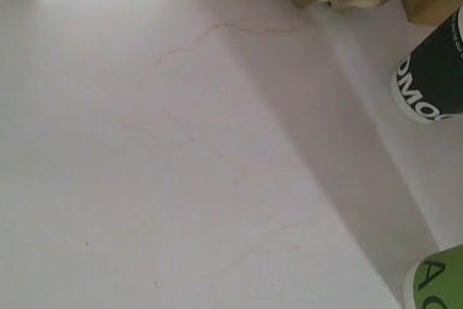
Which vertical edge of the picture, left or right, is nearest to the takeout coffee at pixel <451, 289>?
Right.
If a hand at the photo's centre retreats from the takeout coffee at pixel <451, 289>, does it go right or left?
Left.
